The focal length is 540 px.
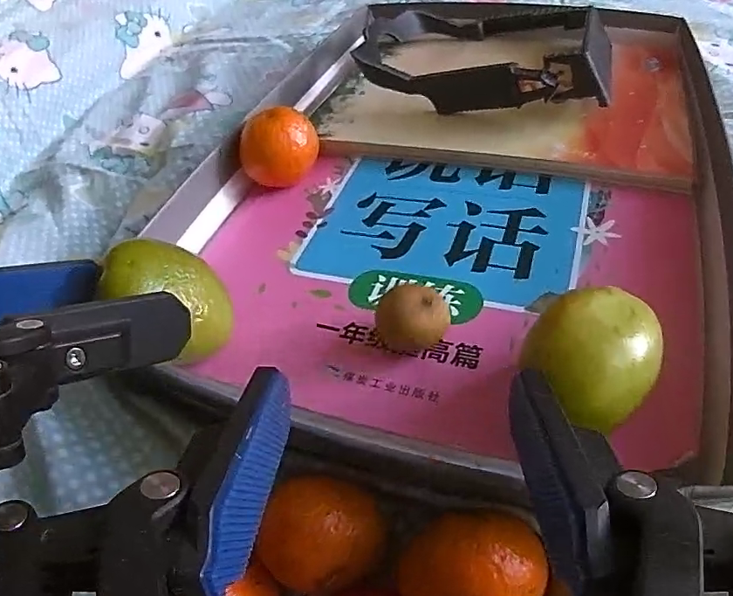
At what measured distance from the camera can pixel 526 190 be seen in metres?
0.23

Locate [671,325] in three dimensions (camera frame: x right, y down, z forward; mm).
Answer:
(106, 12, 168)

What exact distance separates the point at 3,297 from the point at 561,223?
0.22 meters

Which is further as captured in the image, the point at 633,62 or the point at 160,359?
the point at 633,62

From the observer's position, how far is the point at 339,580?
13.7 cm

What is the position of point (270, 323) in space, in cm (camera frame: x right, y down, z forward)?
(-3.8, 1.0, 20.8)

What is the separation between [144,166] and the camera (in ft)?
1.02

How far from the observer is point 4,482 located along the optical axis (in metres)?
0.18

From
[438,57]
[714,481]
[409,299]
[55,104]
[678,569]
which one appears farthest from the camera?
[55,104]

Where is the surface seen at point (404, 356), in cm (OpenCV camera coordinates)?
(1.3, 2.0, 18.6)

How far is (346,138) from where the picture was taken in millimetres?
268

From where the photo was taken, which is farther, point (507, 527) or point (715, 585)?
point (507, 527)

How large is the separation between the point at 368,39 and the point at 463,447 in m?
0.24

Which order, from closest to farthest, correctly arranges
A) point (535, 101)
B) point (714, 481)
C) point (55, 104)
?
1. point (714, 481)
2. point (535, 101)
3. point (55, 104)

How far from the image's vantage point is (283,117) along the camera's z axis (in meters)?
0.24

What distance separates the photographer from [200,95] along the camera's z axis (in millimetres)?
341

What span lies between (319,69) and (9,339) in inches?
10.44

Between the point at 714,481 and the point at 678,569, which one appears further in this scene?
the point at 714,481

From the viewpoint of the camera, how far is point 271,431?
10.7 cm

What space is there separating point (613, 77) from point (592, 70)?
0.05 metres

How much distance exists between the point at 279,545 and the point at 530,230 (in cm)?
15.2

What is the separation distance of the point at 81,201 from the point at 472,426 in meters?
0.27

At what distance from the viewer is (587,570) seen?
0.07 meters
